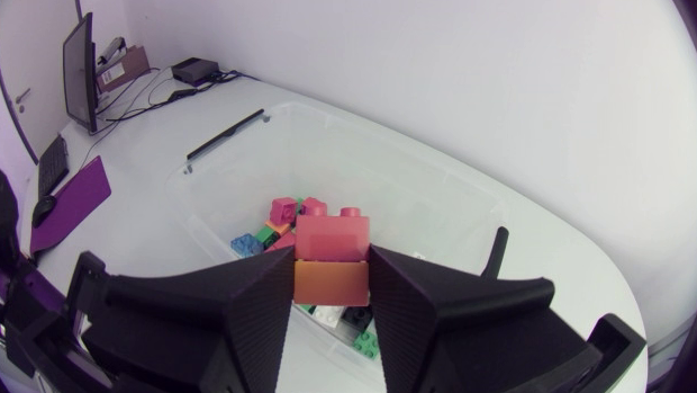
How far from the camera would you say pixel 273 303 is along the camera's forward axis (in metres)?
0.069

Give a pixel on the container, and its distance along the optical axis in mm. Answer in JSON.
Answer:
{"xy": [435, 208], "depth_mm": 255}

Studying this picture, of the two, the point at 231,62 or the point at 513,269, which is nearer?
the point at 513,269

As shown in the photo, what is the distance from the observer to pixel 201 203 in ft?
0.800

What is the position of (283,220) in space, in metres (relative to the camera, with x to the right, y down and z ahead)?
(-0.089, 0.033, 0.346)

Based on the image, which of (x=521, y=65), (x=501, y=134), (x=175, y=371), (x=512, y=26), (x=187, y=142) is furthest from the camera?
(x=187, y=142)

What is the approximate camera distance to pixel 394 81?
506mm

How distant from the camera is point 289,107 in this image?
0.291 meters

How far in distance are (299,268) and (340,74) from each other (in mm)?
573

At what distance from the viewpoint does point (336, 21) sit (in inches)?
18.73

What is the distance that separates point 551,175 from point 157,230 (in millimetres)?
763

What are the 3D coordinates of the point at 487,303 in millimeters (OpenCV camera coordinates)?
(27, 21, 41)

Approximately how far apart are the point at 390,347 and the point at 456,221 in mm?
203

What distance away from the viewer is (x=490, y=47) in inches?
13.49

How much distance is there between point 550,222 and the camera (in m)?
0.413

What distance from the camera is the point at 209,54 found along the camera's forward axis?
0.817 m

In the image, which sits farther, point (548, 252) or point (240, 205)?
point (548, 252)

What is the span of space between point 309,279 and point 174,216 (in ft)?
1.328
